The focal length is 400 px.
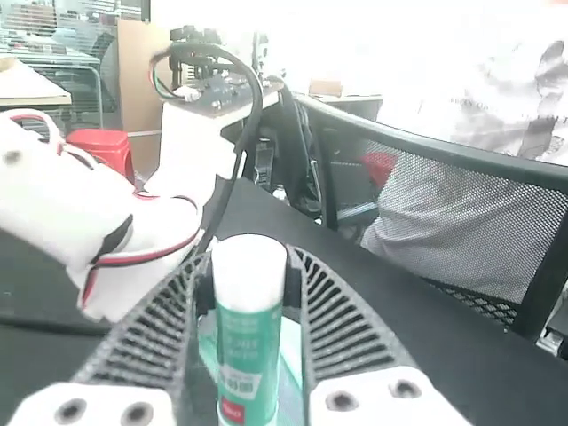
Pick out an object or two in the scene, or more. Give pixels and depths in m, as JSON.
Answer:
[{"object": "glue stick", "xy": [249, 329], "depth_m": 0.123}]

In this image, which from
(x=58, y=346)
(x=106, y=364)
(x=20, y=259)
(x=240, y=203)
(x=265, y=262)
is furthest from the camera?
(x=240, y=203)

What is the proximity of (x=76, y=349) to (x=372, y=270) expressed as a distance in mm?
359

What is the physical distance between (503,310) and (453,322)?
0.773ft

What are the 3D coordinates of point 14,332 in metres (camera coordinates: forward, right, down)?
(0.381, -0.250, 0.118)

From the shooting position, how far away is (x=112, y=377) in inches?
3.28

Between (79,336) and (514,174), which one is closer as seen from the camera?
(79,336)

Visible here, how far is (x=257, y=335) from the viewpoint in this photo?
125mm

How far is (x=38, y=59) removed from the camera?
226.6 cm

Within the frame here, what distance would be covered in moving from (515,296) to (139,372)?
661 millimetres

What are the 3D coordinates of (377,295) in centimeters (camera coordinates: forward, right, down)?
(49.2, 12.0, 10.8)

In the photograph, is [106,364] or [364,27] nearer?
[106,364]

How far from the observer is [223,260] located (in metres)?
0.120

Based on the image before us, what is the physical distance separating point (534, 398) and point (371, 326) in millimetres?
382

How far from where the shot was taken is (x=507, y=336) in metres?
0.450

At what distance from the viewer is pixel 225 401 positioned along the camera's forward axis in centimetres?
13.6

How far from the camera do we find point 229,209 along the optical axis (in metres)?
0.667

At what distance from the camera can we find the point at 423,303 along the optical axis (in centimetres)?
49.1
